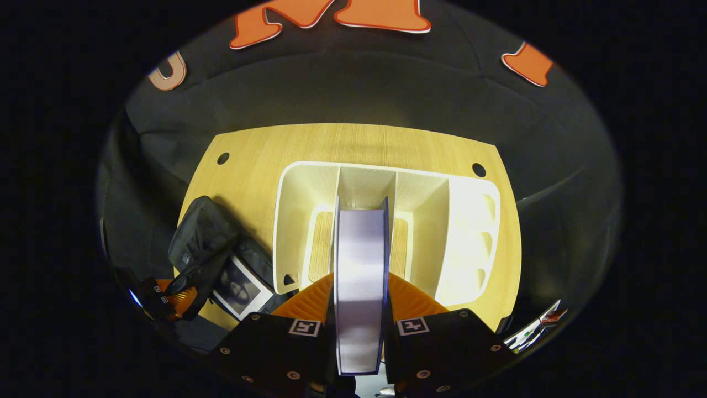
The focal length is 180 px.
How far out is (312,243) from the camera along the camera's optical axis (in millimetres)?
374

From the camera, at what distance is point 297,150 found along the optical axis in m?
0.467

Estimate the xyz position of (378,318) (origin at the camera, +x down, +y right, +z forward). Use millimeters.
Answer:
(82, 15, 90)

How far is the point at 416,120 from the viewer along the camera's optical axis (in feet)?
1.329

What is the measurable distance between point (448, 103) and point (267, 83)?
0.423 metres

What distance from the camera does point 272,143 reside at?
48.4cm

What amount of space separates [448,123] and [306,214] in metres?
0.449

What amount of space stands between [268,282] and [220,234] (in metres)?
0.175

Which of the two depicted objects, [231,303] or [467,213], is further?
[231,303]

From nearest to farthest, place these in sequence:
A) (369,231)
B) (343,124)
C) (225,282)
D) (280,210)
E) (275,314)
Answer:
(275,314)
(369,231)
(280,210)
(225,282)
(343,124)

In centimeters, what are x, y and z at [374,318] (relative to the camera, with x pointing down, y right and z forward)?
(8.2, 1.2, 9.1)

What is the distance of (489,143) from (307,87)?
0.573 metres

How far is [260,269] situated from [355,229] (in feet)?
1.116

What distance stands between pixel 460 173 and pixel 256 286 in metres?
0.613

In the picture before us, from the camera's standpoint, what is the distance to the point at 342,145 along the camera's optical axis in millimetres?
465

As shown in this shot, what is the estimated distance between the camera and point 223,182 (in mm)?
444

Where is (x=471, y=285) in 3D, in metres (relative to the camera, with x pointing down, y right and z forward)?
(0.138, 0.176, 0.196)

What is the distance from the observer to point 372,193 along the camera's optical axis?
11.97 inches

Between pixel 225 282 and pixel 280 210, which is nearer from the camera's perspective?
pixel 280 210

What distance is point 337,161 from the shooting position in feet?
1.465

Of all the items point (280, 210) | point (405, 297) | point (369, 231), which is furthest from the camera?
point (280, 210)

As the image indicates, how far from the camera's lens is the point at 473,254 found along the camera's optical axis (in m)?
0.208

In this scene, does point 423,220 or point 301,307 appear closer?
point 301,307
